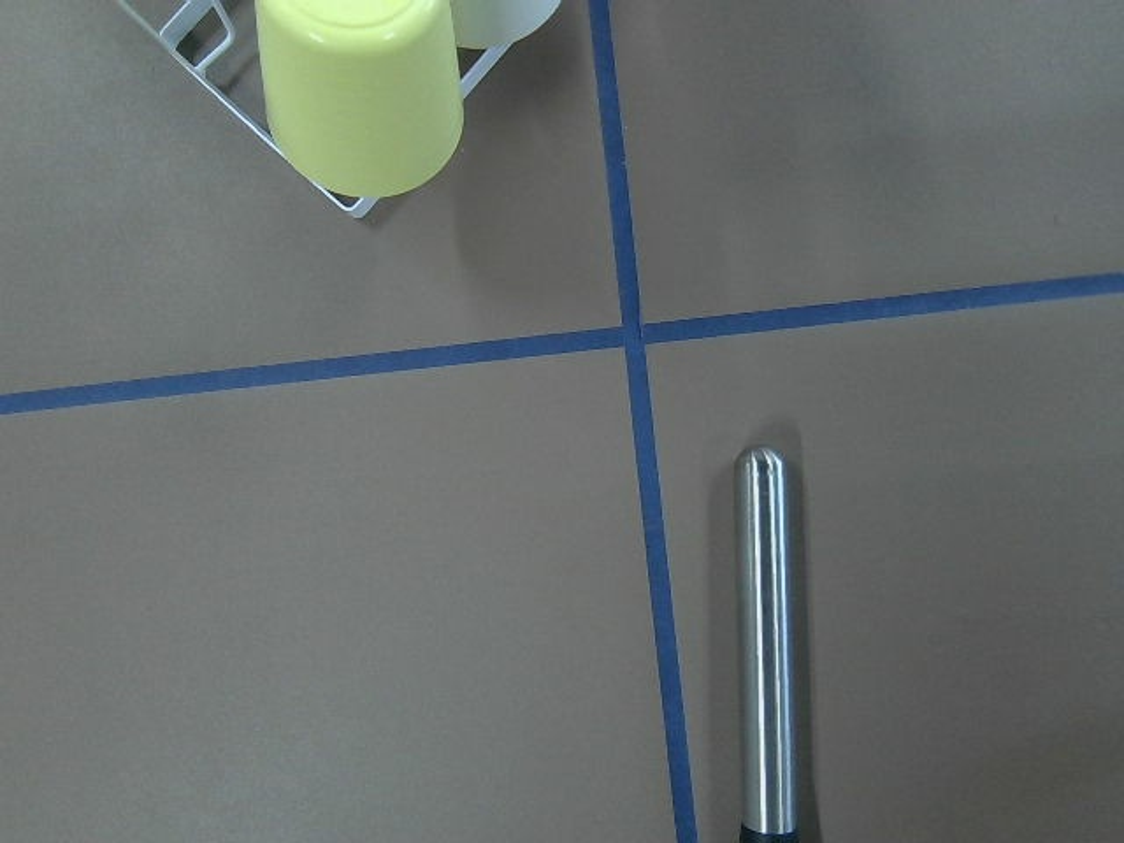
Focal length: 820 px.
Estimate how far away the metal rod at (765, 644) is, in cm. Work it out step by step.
True span ≈ 2.2 cm
Edges: (741, 645), (791, 644)
Apparent span = sqrt((791 - 741)^2 + (645 - 644)^2) = 50 px
Depth = focal length * true span / apparent span = 820 * 2.2 / 50 = 36.1 cm
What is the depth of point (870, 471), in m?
0.390
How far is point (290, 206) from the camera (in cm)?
40.5
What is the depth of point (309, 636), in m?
0.401
